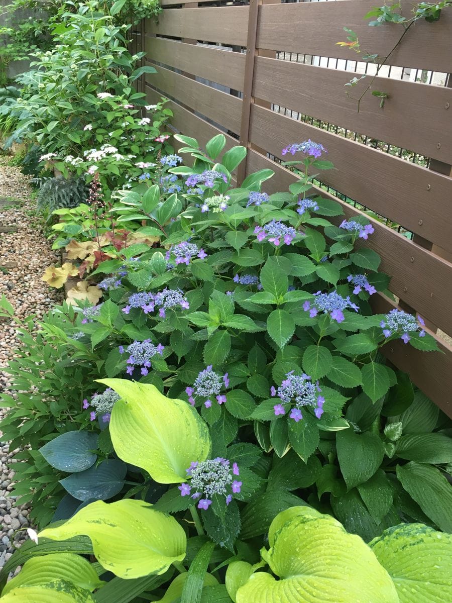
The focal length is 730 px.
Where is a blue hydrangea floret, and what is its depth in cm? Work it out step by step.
Pixel: (211, 481)
Edges: (180, 489), (239, 473)
Size in pixels = sqrt((239 - 180)^2 + (489 - 473)^2) = 61 px
Real size: about 9.4 cm
Depth = focal length * real size / size in pixels = 730 * 9.4 / 61 = 112.5 cm
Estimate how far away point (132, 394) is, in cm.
115.0
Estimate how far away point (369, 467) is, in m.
1.204
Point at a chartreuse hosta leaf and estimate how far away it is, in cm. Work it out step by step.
Pixel: (126, 536)
Edges: (42, 530), (185, 549)
Size in pixels = sqrt((185 - 42)^2 + (549 - 530)^2) = 144 px
Real size: about 21.2 cm
Depth = focal length * real size / size in pixels = 730 * 21.2 / 144 = 107.5 cm
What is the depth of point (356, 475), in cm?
119.5
